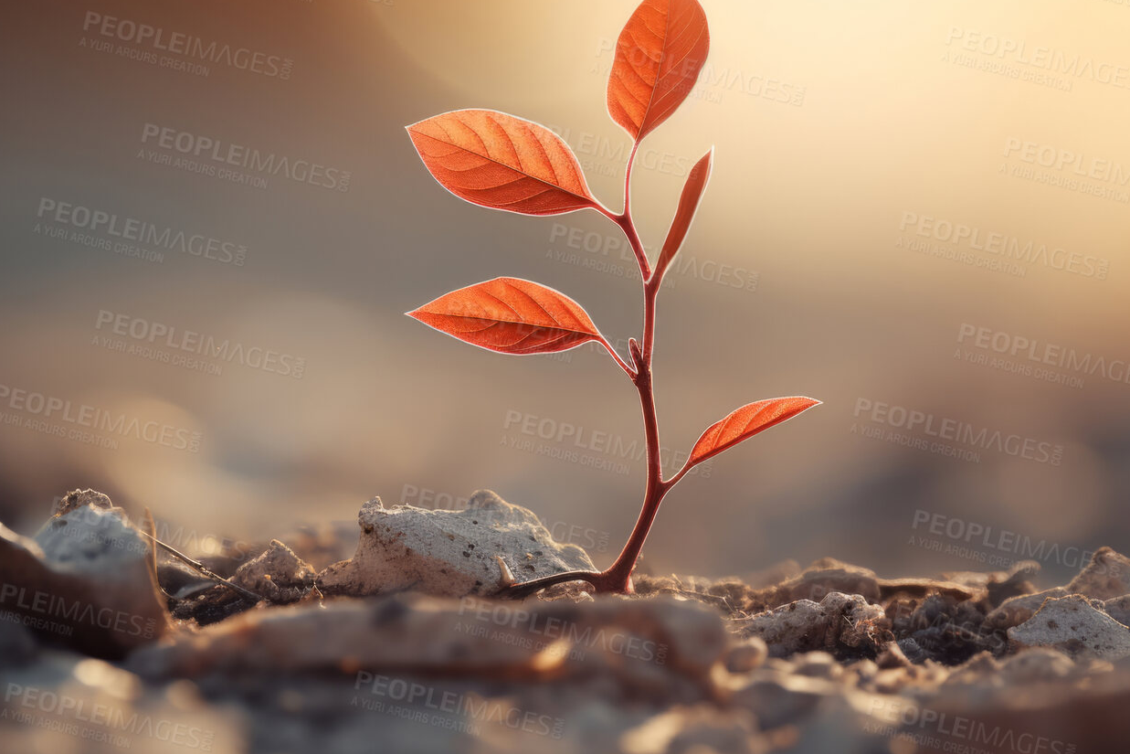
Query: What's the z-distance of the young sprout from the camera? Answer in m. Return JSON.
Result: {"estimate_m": 0.155}
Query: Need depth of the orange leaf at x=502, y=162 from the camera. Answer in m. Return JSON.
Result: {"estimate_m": 0.153}
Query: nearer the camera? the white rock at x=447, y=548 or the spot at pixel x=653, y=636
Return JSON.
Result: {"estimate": "spot at pixel x=653, y=636"}
